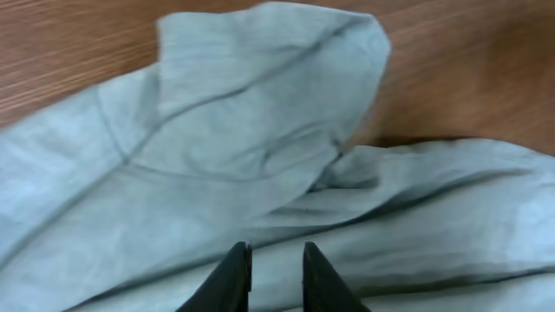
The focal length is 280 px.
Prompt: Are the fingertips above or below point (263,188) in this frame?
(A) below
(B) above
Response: (A)

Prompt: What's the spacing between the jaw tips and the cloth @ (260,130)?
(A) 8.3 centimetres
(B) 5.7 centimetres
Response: (A)

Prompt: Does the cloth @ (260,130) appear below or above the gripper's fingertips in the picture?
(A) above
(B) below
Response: (A)

